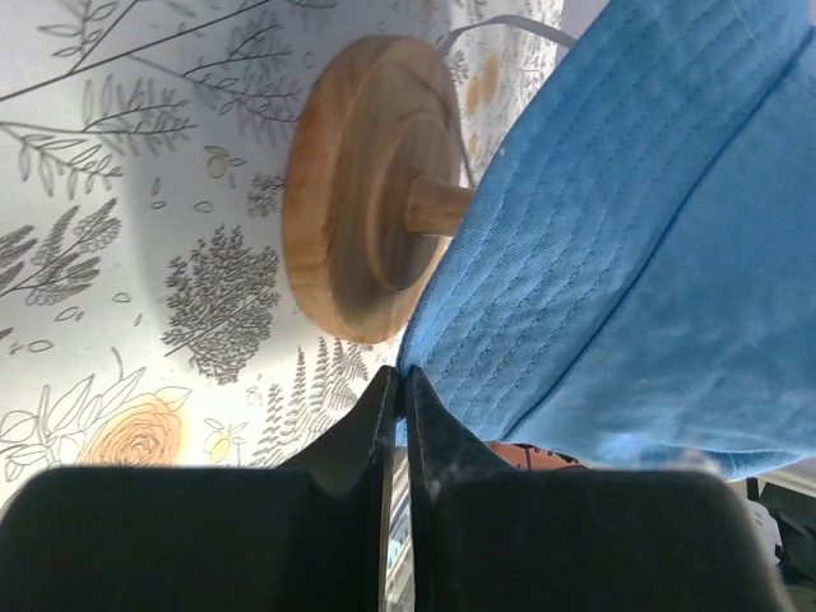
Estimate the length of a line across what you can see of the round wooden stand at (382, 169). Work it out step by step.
Real span ~ 14.4 cm
Edges: (340, 337), (415, 39)
Apparent span = sqrt((415 - 340)**2 + (337 - 39)**2) = 307 px
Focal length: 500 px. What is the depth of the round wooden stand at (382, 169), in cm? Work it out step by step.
Depth = focal length * real span / apparent span = 500 * 14.4 / 307 = 23.5 cm
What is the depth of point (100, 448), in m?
0.152
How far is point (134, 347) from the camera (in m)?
0.154
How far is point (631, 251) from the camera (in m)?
0.191
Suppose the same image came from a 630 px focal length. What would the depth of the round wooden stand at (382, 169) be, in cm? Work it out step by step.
Depth = focal length * real span / apparent span = 630 * 14.4 / 307 = 29.6 cm
